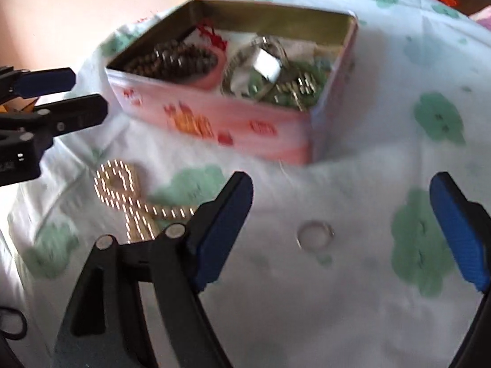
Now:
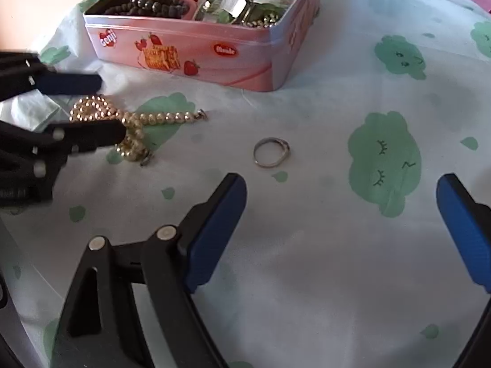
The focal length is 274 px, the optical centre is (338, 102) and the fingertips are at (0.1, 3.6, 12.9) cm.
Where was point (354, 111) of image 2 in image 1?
[396, 187]
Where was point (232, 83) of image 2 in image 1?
[270, 156]
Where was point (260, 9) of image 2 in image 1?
[294, 69]
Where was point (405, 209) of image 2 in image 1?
[443, 289]
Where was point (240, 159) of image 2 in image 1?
[284, 241]
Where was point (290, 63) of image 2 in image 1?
[328, 131]
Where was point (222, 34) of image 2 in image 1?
[258, 113]
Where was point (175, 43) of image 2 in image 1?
[208, 115]
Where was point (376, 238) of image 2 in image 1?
[415, 317]
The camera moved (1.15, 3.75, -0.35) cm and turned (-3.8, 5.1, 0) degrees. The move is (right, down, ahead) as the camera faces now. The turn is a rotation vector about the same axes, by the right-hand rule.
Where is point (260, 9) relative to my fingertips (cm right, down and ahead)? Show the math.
Same point in image 1: (294, 69)
Lens distortion: too large to triangulate
Depth by eye ≈ 21.5 cm
Right of the camera ≈ -6.6 cm
Down from the camera ≈ -7.9 cm
From the fingertips = (right, down, depth) - fingertips = (-6.6, -7.9, 21.5) - (0.1, 3.6, 12.9) = (-6.7, -11.5, 8.6) cm
Would closing now pinch that exact spot? no
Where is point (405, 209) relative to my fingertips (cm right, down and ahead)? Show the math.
Same point in image 1: (443, 289)
Lens distortion: too large to triangulate
Depth by eye ≈ 12.8 cm
Right of the camera ≈ 3.4 cm
Down from the camera ≈ 5.4 cm
From the fingertips = (right, down, depth) - fingertips = (3.4, 5.4, 12.8) - (0.1, 3.6, 12.9) = (3.3, 1.8, -0.1) cm
Would closing now pinch that exact spot? maybe
